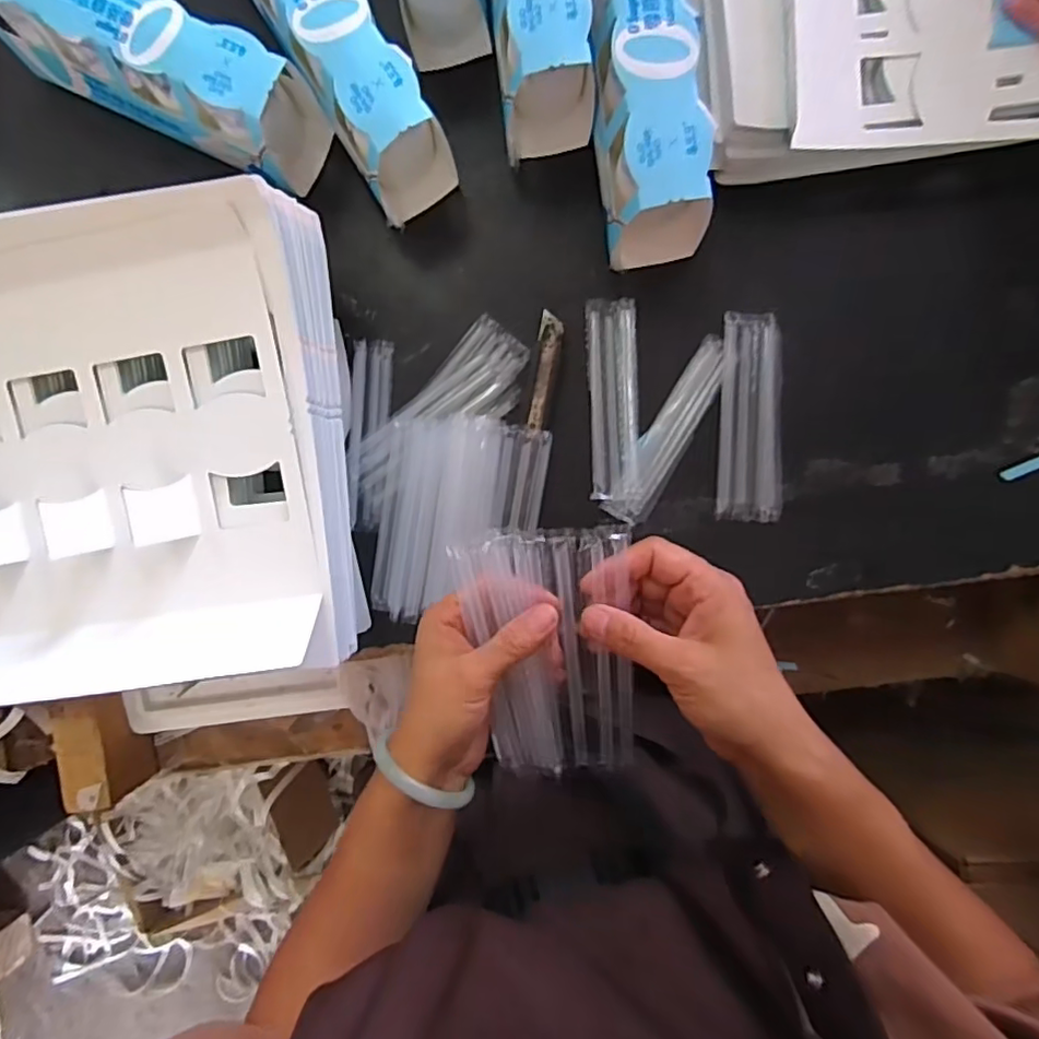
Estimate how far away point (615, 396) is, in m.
0.485
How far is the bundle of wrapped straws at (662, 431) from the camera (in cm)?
48.7
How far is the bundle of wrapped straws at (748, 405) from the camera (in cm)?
48.0
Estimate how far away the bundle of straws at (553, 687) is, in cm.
35.1
